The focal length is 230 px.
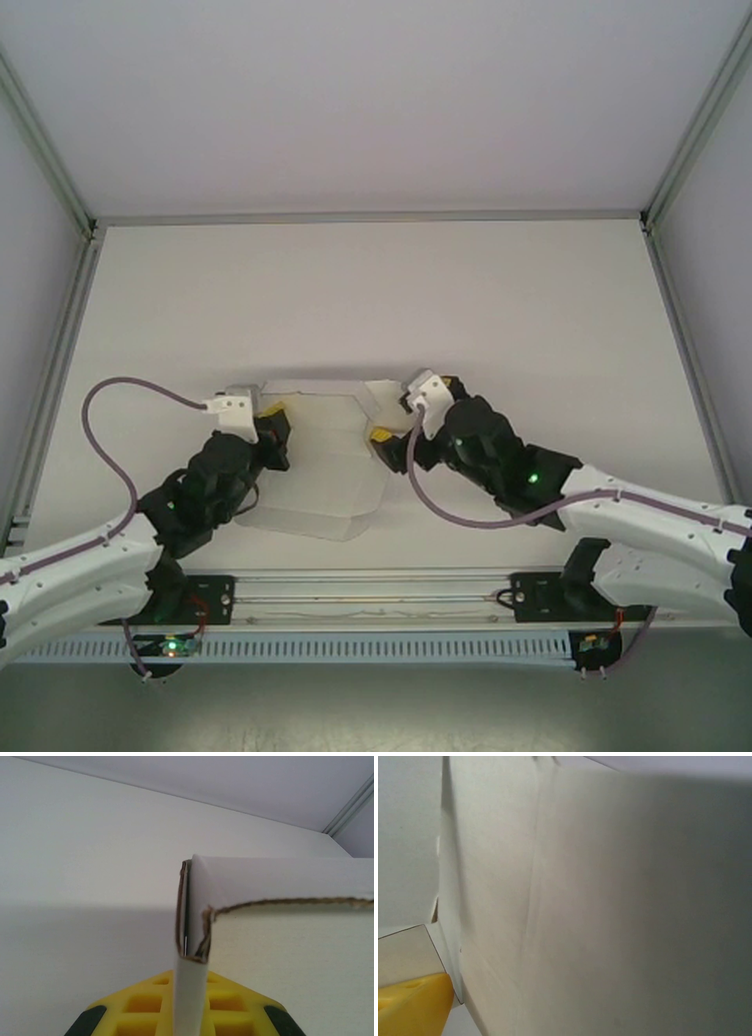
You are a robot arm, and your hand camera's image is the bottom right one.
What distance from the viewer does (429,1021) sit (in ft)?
0.26
